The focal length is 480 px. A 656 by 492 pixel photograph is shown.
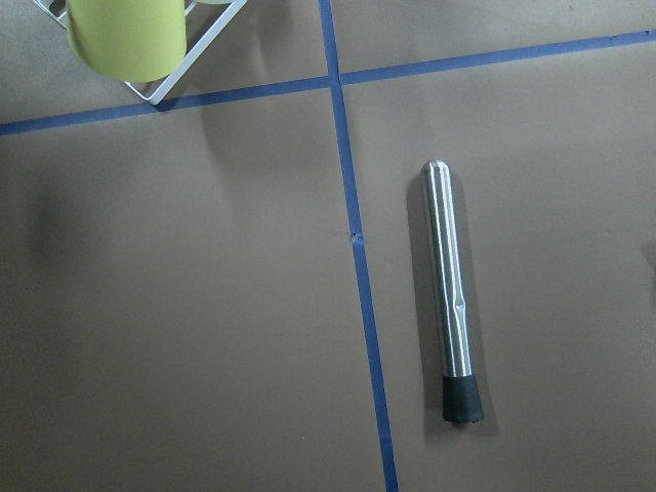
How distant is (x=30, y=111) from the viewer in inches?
15.93

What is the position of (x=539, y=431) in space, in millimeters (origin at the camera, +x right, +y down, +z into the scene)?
(173, 149, 390)

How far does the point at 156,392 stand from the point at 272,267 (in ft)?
0.465

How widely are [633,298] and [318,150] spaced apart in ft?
0.945

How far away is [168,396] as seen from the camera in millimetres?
396

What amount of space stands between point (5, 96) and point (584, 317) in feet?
1.711

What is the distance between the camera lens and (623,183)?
1.293 ft

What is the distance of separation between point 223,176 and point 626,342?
0.360 meters

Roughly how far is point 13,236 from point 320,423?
302mm

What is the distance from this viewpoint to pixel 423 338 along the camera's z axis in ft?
1.292

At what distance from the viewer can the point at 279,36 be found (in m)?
0.403

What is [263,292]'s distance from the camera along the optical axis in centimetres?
39.7

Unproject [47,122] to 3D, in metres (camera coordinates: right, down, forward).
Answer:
(-0.239, -0.107, 0.404)

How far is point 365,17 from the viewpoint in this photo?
40.2 cm

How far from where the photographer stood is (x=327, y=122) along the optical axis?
0.400 meters

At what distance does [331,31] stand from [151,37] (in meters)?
0.166

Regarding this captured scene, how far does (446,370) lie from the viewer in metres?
0.380

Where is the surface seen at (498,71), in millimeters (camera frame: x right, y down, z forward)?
(142, -149, 399)
